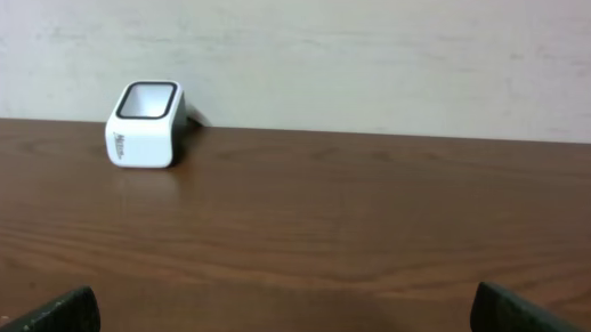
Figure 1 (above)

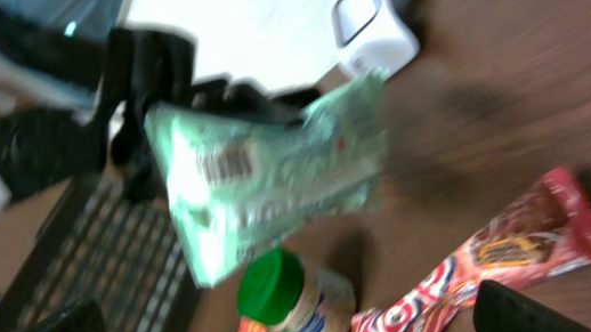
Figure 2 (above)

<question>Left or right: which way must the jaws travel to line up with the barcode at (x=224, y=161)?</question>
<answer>My answer: left.</answer>
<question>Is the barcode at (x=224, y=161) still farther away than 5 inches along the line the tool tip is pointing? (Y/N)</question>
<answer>N</answer>
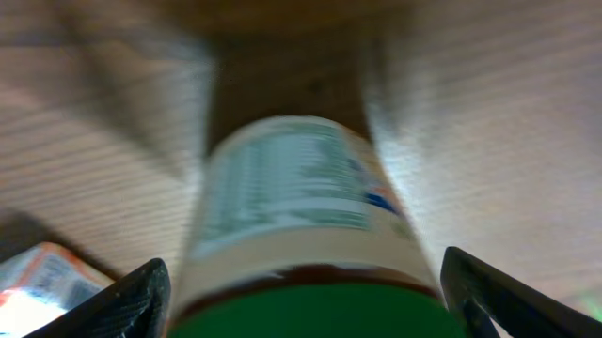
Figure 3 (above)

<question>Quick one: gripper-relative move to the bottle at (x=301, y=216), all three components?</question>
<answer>The fingertips need to go 0.0 inches right, 1.4 inches up and 0.7 inches back.</answer>
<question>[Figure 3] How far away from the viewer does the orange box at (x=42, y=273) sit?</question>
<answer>Around 4.6 inches.</answer>
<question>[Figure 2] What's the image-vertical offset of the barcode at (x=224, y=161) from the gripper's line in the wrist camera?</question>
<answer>A correction of 0.6 inches up.</answer>
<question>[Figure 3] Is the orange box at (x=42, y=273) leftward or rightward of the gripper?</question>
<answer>Going by the photo, left.</answer>
